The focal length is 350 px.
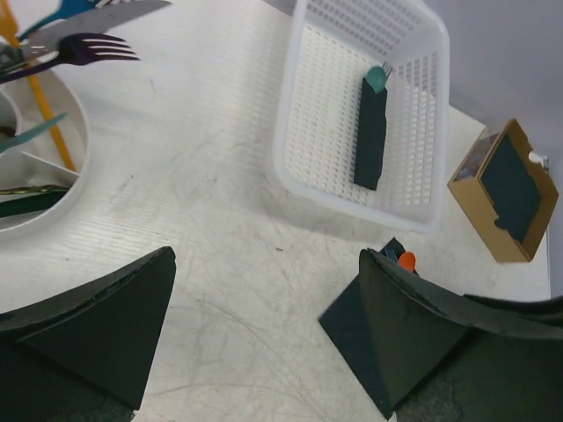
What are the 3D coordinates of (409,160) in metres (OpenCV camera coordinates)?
(0.194, -0.082, 0.517)

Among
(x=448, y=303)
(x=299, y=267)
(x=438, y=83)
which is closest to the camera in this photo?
(x=448, y=303)

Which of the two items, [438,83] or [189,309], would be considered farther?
[438,83]

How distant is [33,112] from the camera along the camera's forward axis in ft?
0.88

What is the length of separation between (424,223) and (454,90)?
365 millimetres

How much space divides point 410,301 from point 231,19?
0.48m

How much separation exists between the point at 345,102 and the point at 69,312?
0.53 m

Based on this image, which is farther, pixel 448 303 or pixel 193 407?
pixel 193 407

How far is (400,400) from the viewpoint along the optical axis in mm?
102

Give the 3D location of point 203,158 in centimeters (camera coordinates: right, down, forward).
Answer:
(-9.3, -6.9, 42.6)

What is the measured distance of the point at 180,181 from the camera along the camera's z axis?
0.41 meters

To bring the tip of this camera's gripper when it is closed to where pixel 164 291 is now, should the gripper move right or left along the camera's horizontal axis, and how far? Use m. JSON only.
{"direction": "left", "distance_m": 0.041}

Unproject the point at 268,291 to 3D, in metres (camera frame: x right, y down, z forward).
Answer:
(-0.014, 0.098, 0.445)

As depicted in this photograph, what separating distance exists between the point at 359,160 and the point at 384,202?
7.7 cm

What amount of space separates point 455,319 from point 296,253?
1.307 feet

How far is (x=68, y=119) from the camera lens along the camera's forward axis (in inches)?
11.15

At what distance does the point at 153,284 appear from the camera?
12.6 cm

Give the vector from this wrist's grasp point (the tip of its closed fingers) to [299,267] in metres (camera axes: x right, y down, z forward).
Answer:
(0.032, 0.055, 0.322)

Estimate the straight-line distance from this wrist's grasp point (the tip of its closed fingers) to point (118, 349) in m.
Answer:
0.07

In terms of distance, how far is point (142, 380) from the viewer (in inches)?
4.58

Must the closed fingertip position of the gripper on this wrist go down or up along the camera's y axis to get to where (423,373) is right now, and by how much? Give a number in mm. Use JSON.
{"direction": "down", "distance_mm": 23}

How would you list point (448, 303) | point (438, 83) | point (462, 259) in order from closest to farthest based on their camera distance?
point (448, 303)
point (438, 83)
point (462, 259)

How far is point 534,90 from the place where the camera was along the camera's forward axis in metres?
0.64

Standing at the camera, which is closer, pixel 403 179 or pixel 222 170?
pixel 222 170

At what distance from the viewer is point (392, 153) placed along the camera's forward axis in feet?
1.78

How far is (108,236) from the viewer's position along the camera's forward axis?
1.192ft

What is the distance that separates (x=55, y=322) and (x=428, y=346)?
0.278 feet
